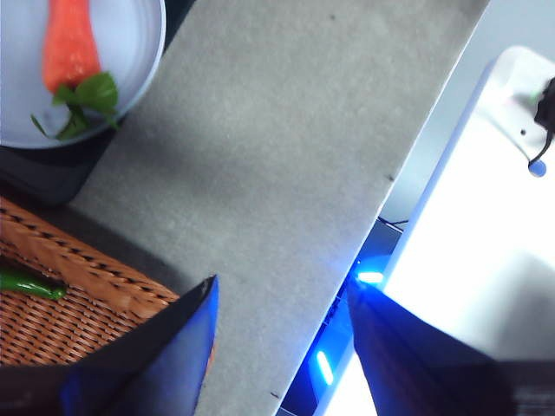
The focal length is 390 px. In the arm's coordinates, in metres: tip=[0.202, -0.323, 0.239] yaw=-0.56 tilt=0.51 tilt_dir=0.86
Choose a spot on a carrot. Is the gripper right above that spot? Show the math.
Carrot: pixel (70, 54)
Spot straight below the gripper: (265, 278)
Error right in the image ≈ -0.161 m
Error up in the image ≈ 0.185 m
Image right, in the arm's axes = (cos(yaw), sin(yaw)) = (cos(-0.56), sin(-0.56)) = (0.847, -0.531)
Image up, in the arm's axes = (-sin(yaw), cos(yaw)) = (0.531, 0.847)
Move = error right × image right + error up × image up = -0.161 × (0.847, -0.531) + 0.185 × (0.531, 0.847) = (-0.038, 0.242) m
New position = tip + move = (0.202, -0.323) + (-0.038, 0.242) = (0.164, -0.081) m
Distance to move = √((-0.038)² + 0.242²) = 0.245 m
Lined up (within 0.02 m)? 0.245 ≥ 0.02, so no
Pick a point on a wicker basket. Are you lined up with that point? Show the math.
Wicker basket: pixel (110, 298)
Spot straight below the gripper: (265, 278)
Error right in the image ≈ -0.122 m
Error up in the image ≈ -0.013 m
Image right, in the arm's axes = (cos(yaw), sin(yaw)) = (cos(-0.56), sin(-0.56)) = (0.847, -0.531)
Image up, in the arm's axes = (-sin(yaw), cos(yaw)) = (0.531, 0.847)
Move = error right × image right + error up × image up = -0.122 × (0.847, -0.531) + (-0.013) × (0.531, 0.847) = (-0.110, 0.054) m
New position = tip + move = (0.202, -0.323) + (-0.110, 0.054) = (0.092, -0.269) m
Distance to move = √((-0.110)² + 0.054²) = 0.123 m
Lined up (within 0.02 m)? 0.123 ≥ 0.02, so no
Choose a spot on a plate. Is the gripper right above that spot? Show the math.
Plate: pixel (127, 26)
Spot straight below the gripper: (265, 278)
Error right in the image ≈ -0.123 m
Error up in the image ≈ 0.225 m
Image right, in the arm's axes = (cos(yaw), sin(yaw)) = (cos(-0.56), sin(-0.56)) = (0.847, -0.531)
Image up, in the arm's axes = (-sin(yaw), cos(yaw)) = (0.531, 0.847)
Move = error right × image right + error up × image up = -0.123 × (0.847, -0.531) + 0.225 × (0.531, 0.847) = (0.015, 0.256) m
New position = tip + move = (0.202, -0.323) + (0.015, 0.256) = (0.217, -0.067) m
Distance to move = √(0.015² + 0.256²) = 0.256 m
Lined up (within 0.02 m)? 0.256 ≥ 0.02, so no
